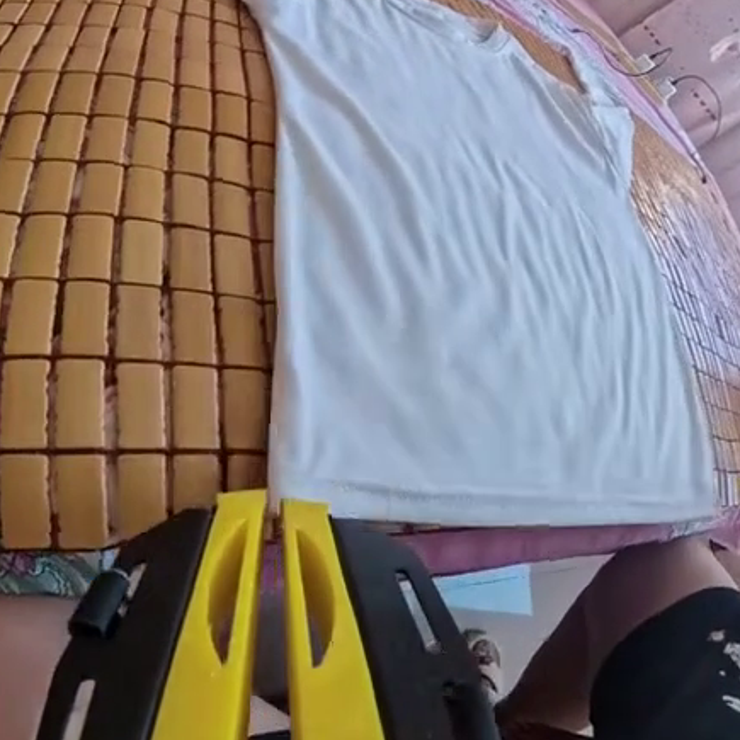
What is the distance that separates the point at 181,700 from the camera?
5.7 centimetres

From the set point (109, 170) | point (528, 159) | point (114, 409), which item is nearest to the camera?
point (114, 409)

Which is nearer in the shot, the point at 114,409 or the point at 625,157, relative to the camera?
the point at 114,409

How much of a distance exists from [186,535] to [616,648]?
1.589 feet

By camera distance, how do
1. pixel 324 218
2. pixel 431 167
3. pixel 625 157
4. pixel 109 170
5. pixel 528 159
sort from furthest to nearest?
pixel 625 157 > pixel 528 159 > pixel 431 167 > pixel 324 218 > pixel 109 170

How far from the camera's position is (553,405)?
32.9 centimetres

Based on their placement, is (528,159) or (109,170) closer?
(109,170)

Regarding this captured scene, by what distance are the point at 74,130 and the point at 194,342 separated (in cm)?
15.2

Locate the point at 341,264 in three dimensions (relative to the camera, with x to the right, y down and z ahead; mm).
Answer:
(-15, -60, 273)

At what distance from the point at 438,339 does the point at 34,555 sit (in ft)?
0.789

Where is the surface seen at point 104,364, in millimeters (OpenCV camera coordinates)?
(-110, -6, 182)

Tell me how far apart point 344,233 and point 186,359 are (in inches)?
5.07

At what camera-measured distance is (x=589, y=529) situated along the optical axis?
1.113 feet

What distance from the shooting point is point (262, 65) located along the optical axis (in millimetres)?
331

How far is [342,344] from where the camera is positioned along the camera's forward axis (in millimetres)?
251

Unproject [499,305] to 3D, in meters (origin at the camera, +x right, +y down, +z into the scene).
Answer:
(0.090, -0.047, 0.337)

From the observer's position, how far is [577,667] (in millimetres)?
466

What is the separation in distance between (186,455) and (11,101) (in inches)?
9.51

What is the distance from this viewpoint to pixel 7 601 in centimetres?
14.3

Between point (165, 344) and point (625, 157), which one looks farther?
point (625, 157)

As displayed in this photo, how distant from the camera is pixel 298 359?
22.9 cm

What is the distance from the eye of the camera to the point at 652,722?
0.967ft

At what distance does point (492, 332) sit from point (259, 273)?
0.516 ft
